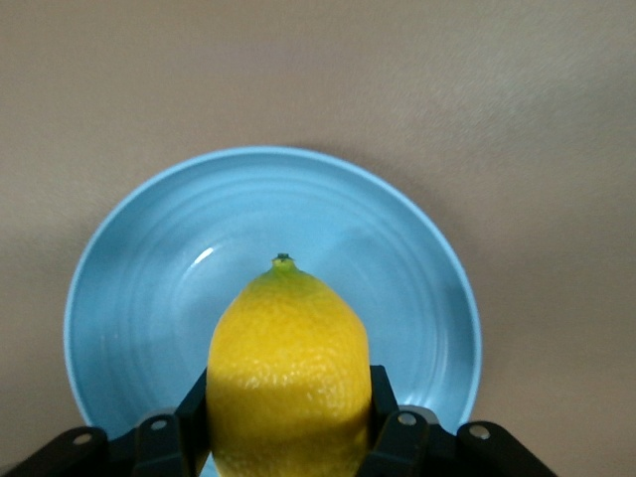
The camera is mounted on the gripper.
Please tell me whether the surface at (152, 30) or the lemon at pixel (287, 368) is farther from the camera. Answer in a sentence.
That's the surface at (152, 30).
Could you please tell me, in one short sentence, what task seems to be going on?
The gripper seems to be placing a lemon on a blue plate or picking it up from there.
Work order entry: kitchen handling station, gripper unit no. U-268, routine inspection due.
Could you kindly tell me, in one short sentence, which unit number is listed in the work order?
The unit number listed is U-268.
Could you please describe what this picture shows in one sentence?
A yellow lemon with a greenish tip is held between black gripper fingers above a round blue plate on a plain brownish surface.
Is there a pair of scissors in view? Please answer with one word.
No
